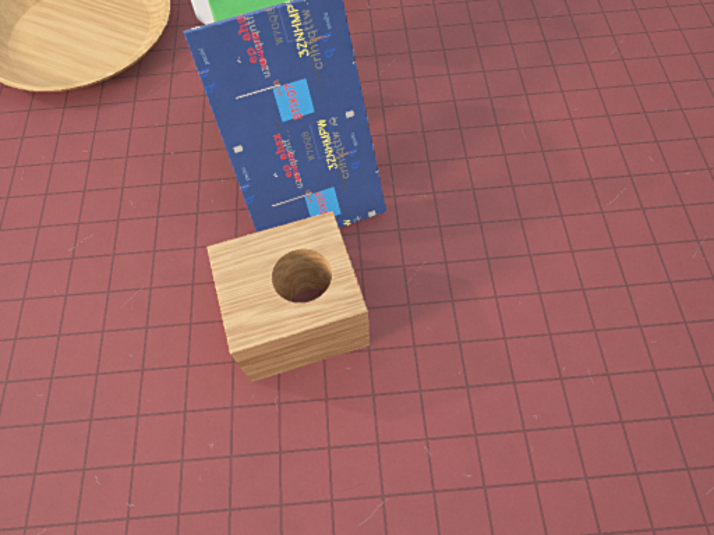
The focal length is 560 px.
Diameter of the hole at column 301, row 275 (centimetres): 3.4
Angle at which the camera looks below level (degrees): 63
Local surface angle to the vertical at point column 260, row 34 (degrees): 30
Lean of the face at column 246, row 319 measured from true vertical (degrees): 90
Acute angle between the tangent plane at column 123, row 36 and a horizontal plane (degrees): 0
